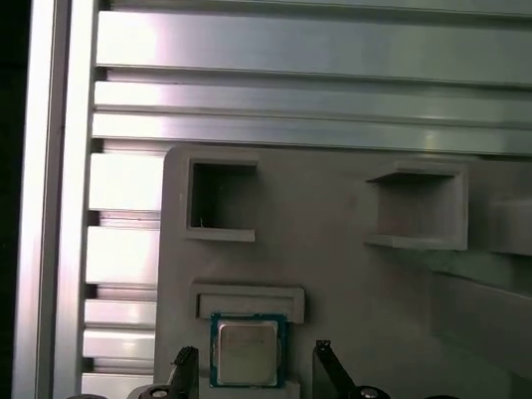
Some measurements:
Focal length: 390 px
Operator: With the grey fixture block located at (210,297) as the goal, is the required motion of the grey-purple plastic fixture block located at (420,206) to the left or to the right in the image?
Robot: Left
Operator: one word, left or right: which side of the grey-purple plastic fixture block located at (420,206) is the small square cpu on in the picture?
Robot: Left
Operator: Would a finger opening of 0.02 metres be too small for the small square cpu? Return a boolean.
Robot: True
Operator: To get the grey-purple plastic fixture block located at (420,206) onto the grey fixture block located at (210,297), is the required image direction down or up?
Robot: Down
